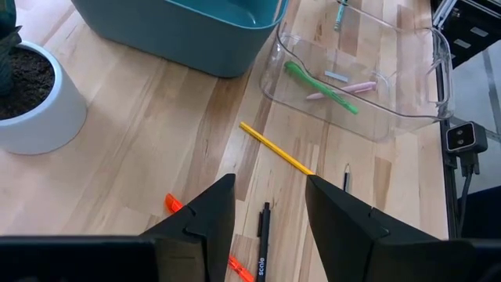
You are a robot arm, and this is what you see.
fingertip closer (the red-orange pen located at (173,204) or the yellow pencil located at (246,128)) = the red-orange pen
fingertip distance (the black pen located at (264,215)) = 22 cm
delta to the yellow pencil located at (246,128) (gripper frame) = left 2 cm, down 5 cm, forward 24 cm
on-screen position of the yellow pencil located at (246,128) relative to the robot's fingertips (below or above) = above
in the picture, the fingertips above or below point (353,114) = below
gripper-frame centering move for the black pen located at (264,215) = right 1 cm, down 14 cm
